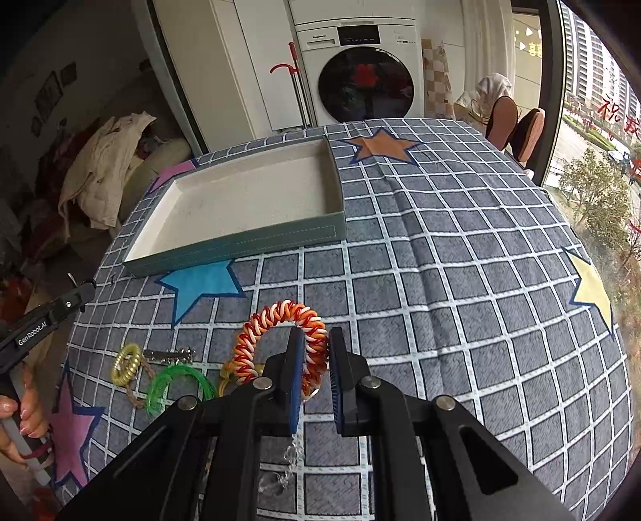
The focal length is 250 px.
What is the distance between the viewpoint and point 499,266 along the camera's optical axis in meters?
0.190

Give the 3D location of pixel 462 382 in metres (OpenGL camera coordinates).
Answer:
(0.107, -0.079, -0.141)

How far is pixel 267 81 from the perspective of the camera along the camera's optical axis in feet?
3.279

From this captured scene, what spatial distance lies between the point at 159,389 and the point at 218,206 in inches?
10.14

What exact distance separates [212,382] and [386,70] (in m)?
1.368

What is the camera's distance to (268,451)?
139 mm

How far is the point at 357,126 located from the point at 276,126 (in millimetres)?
1019

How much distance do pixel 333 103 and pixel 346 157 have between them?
0.989 meters

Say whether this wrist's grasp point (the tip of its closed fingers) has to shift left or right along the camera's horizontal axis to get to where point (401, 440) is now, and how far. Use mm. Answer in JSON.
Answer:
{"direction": "right", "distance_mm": 21}

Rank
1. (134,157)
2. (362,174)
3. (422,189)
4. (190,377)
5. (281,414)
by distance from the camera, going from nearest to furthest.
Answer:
1. (281,414)
2. (190,377)
3. (422,189)
4. (362,174)
5. (134,157)

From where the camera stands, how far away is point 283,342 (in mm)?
192

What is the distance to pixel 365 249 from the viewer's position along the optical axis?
23.4cm

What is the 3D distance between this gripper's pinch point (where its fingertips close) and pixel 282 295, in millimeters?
96

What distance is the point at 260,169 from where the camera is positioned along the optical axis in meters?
0.378

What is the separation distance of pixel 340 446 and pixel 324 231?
185 millimetres

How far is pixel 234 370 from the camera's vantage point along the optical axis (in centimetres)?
11.5

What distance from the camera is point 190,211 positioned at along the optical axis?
34.4cm

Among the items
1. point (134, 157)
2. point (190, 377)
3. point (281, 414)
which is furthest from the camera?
point (134, 157)

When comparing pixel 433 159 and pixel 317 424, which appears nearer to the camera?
pixel 317 424

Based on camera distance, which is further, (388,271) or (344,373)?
(388,271)

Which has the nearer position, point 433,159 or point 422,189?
point 422,189

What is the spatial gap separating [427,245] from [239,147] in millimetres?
448

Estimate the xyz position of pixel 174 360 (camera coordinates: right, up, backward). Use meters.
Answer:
(-0.129, -0.080, -0.193)

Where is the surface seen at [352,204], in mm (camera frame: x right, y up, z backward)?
(46, 81, -280)

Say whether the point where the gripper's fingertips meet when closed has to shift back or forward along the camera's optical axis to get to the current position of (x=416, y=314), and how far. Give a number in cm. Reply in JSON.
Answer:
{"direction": "forward", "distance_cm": 5.3}

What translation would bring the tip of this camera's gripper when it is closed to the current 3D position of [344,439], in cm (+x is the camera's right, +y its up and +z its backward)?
(2.0, -7.5, -0.8)

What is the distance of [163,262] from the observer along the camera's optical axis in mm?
255
